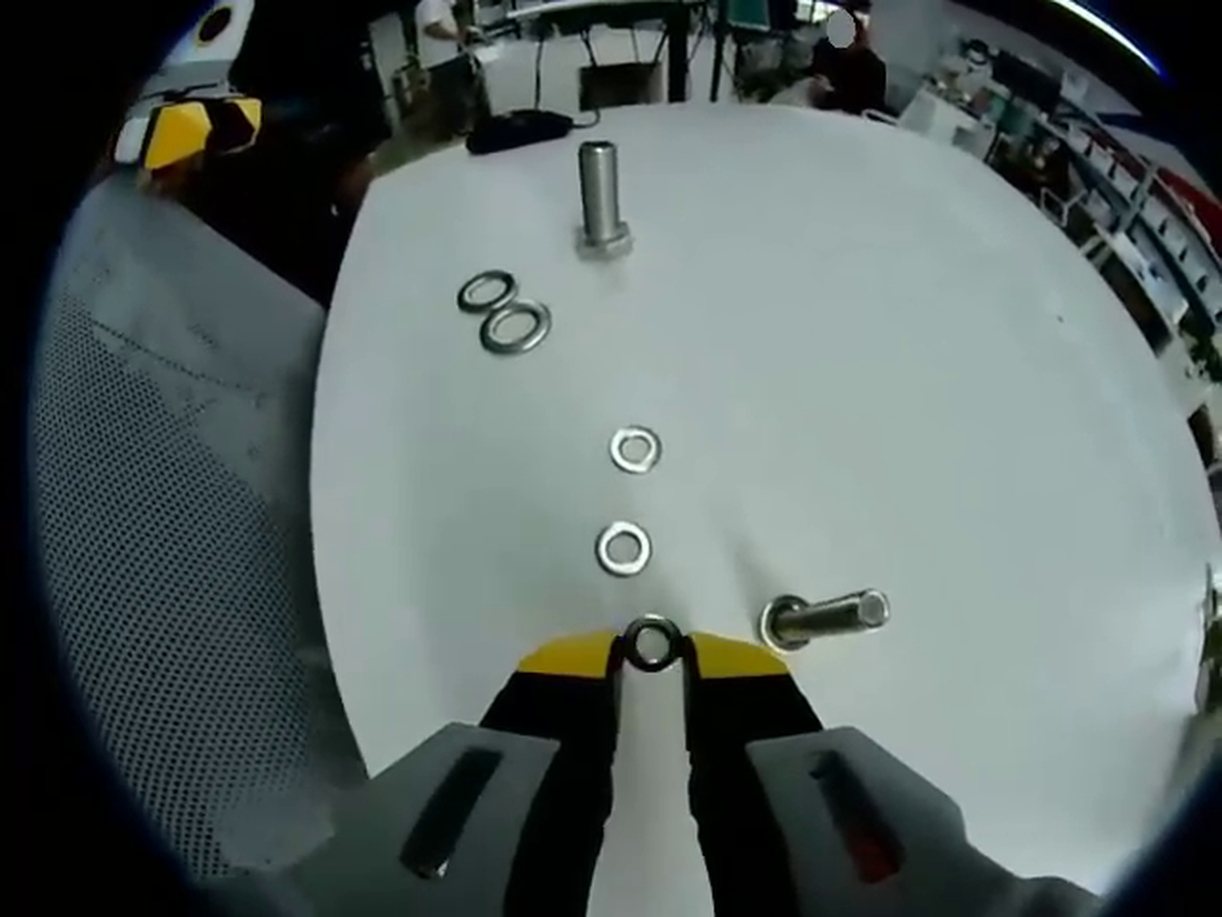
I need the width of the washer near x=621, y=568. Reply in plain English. That'd be about 1.9 centimeters.
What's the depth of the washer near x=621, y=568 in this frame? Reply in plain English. The camera is 13.7 centimeters from the washer near x=621, y=568.
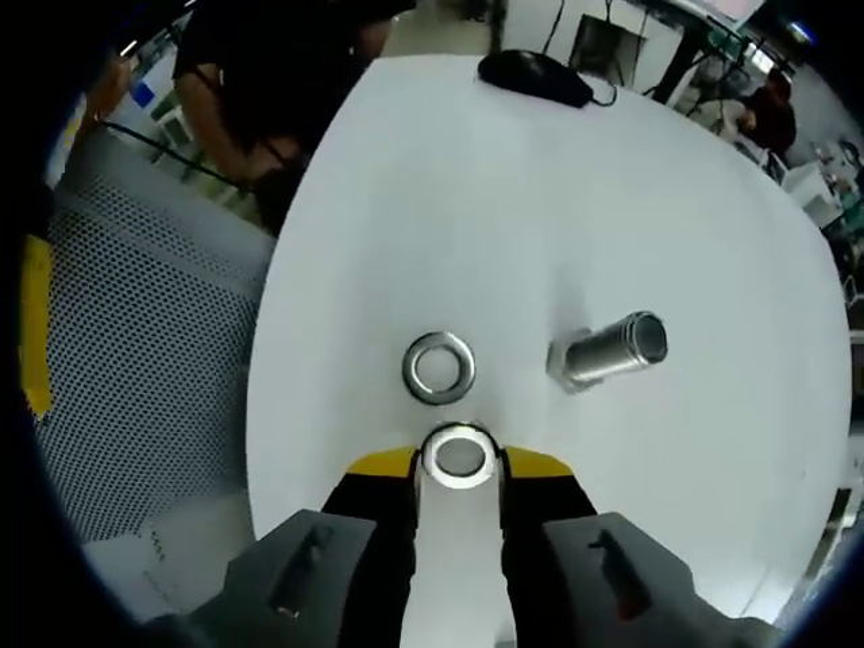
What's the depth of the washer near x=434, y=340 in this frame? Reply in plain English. The camera is 14.6 centimeters from the washer near x=434, y=340.
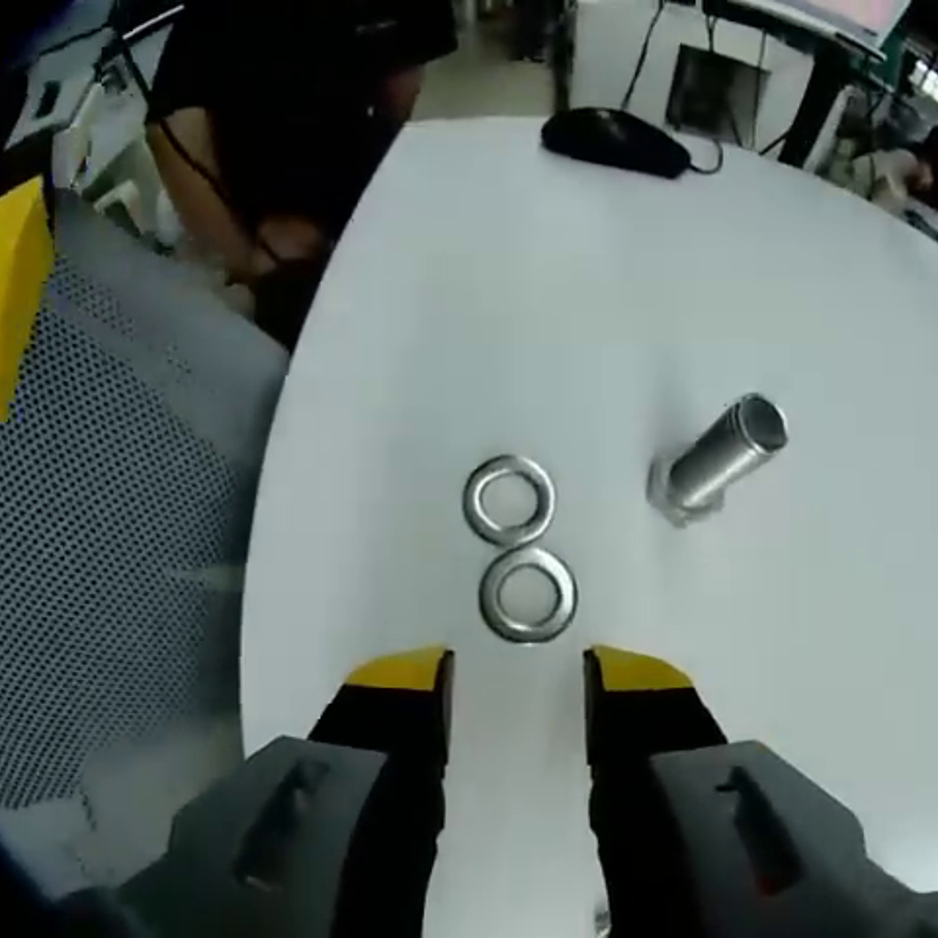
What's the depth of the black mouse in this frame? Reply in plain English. The camera is 22.2 centimeters from the black mouse.
